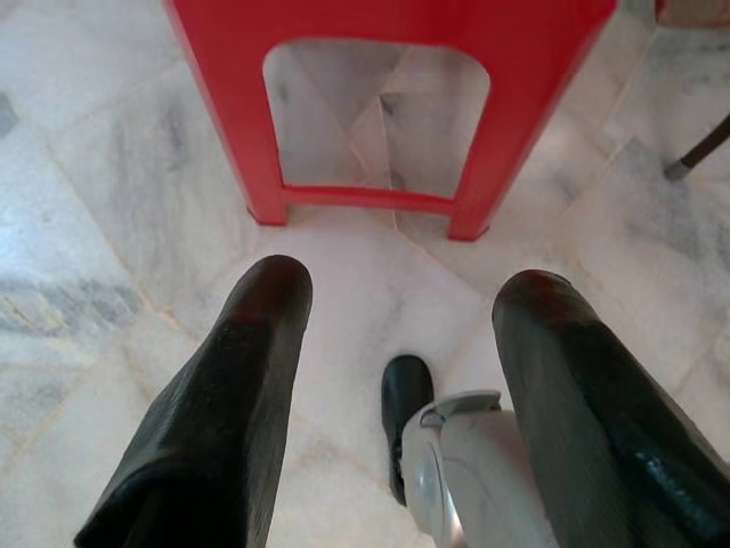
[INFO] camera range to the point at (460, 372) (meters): 0.639
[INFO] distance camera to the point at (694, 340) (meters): 0.656
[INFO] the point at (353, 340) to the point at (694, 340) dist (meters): 0.484
